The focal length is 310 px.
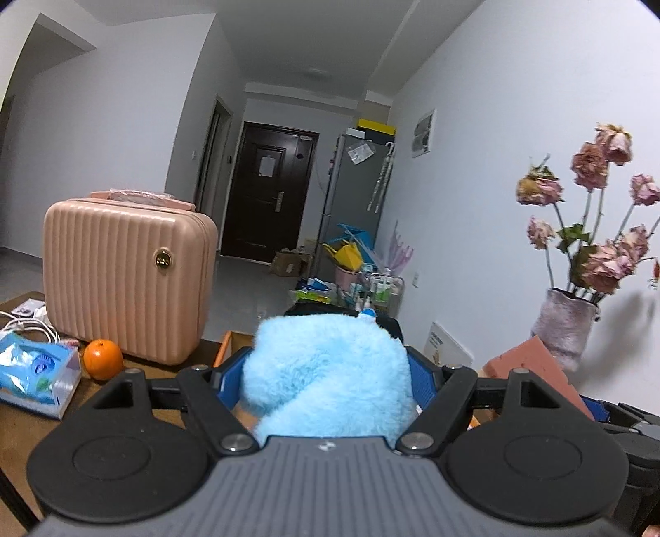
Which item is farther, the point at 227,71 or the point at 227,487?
the point at 227,71

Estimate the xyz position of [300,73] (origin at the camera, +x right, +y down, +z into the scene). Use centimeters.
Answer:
(-36.2, -256.9, 328.8)

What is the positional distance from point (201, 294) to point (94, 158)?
2.79 meters

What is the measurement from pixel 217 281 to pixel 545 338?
332.2cm

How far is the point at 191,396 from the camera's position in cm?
7.8

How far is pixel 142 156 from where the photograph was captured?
7.093ft

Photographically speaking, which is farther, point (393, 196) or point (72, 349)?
point (393, 196)

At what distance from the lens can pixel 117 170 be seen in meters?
2.15

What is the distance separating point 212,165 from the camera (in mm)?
3524

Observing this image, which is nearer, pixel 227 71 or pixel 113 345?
pixel 113 345

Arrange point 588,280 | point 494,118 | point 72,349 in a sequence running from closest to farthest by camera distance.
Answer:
point 72,349
point 588,280
point 494,118

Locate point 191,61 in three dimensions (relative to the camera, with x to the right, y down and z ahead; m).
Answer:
(-1.195, -1.869, 2.003)

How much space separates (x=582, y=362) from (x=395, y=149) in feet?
8.60

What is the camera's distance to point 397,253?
2.26m

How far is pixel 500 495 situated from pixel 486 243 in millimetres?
1304

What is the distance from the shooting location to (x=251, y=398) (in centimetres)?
10.8

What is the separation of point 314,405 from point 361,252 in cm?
251.2

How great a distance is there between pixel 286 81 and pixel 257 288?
9.271 ft

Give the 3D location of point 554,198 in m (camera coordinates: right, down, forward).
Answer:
(0.302, -0.104, 0.324)

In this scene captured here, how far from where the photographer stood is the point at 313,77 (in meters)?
3.38

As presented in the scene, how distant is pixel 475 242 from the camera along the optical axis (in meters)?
1.25

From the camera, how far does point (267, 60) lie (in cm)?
300.2

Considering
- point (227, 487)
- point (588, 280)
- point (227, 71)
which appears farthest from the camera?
point (227, 71)
